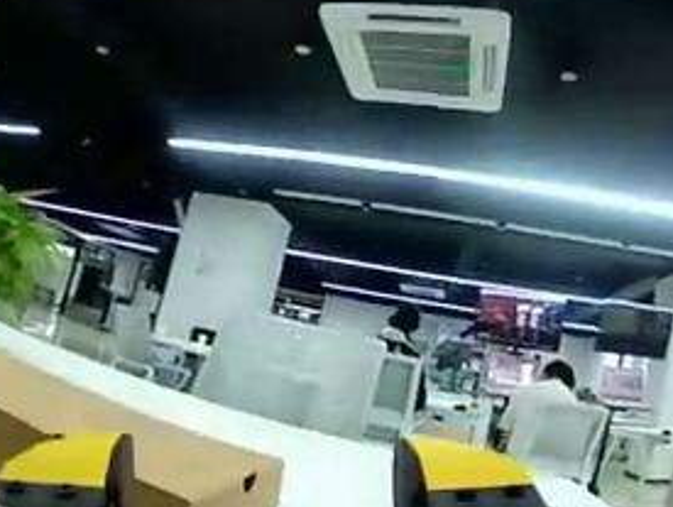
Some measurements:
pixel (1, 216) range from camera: 2.3 feet
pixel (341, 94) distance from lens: 10.8 feet
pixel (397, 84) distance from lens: 9.5 feet
